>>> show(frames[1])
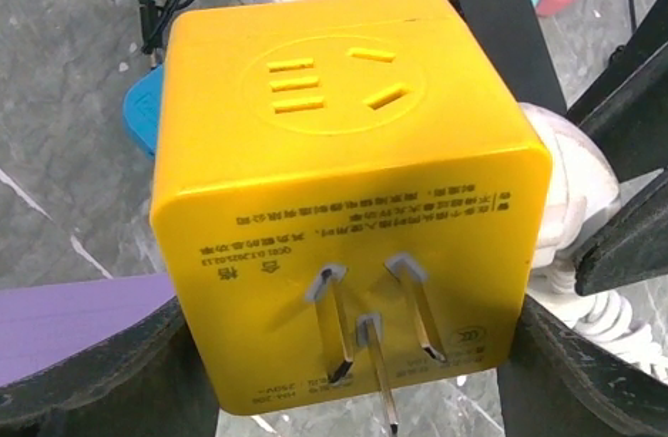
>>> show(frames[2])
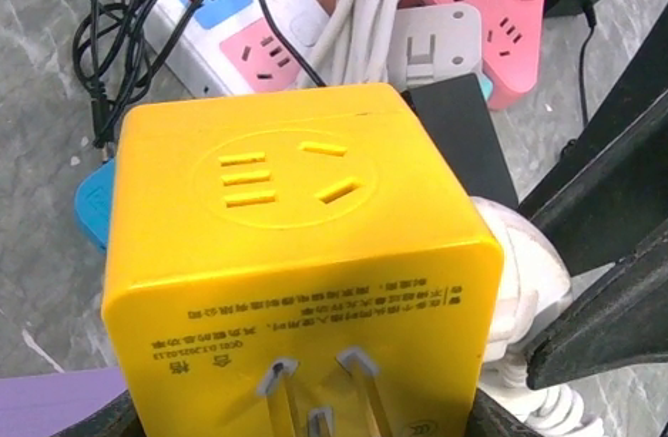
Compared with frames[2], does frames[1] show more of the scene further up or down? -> down
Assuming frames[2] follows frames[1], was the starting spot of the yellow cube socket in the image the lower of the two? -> no
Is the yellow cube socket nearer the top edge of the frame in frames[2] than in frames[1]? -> no
